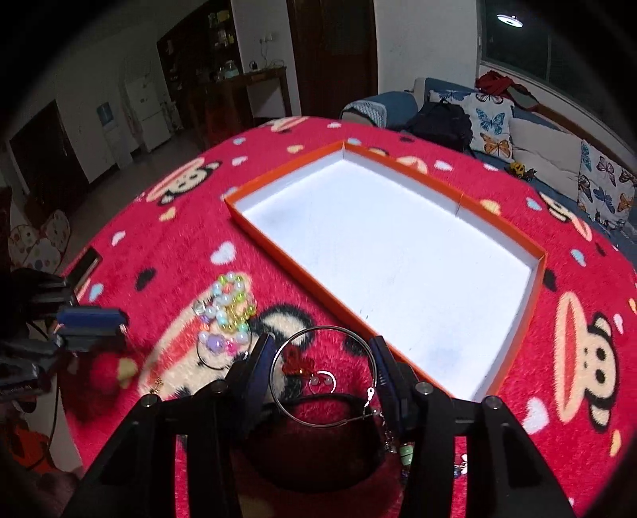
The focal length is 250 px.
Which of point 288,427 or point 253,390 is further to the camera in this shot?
point 288,427

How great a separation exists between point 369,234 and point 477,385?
0.546ft

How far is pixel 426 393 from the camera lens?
73 mm

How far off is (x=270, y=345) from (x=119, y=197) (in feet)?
10.824

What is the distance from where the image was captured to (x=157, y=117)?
9.185 feet

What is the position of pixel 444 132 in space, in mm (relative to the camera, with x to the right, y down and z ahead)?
(671, -770, 1024)

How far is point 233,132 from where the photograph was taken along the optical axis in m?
1.884

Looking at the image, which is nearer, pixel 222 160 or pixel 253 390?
pixel 253 390

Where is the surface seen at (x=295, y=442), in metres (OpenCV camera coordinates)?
(-0.015, 0.104, 0.128)

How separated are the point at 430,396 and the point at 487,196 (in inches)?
12.44

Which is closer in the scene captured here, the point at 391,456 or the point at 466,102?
the point at 391,456

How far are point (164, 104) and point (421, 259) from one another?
190.38 inches

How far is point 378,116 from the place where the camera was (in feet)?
3.473

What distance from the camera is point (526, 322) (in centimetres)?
13.4

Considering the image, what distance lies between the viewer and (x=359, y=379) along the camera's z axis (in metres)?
0.153

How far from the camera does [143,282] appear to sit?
0.732ft

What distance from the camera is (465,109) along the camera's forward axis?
1.068m
